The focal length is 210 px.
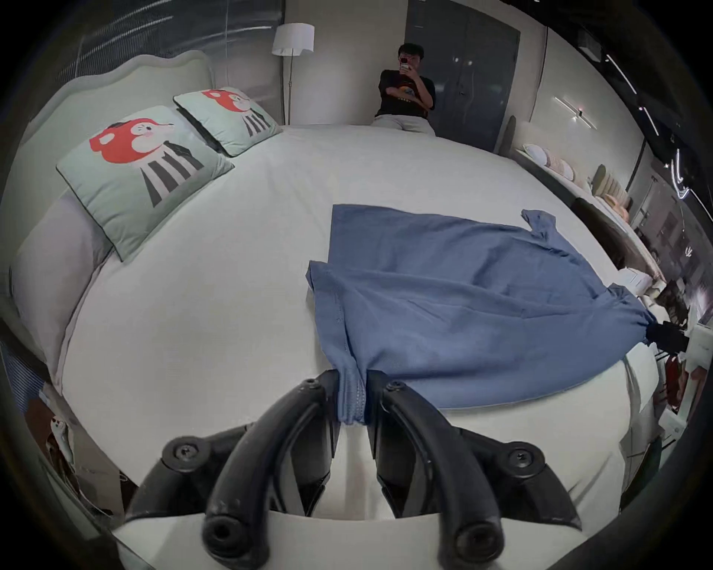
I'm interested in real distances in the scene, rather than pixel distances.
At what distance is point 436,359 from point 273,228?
0.29m

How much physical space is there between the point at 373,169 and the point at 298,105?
7.838ft

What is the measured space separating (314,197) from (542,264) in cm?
43.8

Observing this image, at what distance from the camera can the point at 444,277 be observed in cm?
23.7

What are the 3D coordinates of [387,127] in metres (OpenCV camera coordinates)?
(0.204, -1.055, 1.152)

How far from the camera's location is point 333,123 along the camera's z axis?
2.04 meters

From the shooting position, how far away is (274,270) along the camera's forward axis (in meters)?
0.26

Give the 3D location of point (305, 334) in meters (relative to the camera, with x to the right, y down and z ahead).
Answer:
(-0.053, 0.051, 0.209)

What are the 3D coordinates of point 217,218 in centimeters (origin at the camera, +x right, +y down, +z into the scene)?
(-26.4, -12.7, 33.2)

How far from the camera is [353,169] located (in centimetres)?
48.4

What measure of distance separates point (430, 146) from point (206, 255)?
930 mm

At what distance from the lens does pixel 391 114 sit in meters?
1.18

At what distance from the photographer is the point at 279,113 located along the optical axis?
1.73m

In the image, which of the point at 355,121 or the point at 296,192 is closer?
the point at 296,192

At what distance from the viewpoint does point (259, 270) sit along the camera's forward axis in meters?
0.26

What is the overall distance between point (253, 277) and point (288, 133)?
3.080 ft

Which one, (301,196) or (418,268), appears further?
(301,196)

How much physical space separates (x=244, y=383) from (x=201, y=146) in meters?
0.60

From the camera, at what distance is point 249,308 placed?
0.22 m

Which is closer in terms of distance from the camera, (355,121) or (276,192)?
(276,192)

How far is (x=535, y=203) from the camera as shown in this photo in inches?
20.89

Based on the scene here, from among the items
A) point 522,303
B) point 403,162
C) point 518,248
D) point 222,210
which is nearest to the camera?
point 522,303

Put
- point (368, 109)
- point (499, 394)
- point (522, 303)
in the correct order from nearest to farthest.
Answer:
1. point (499, 394)
2. point (522, 303)
3. point (368, 109)
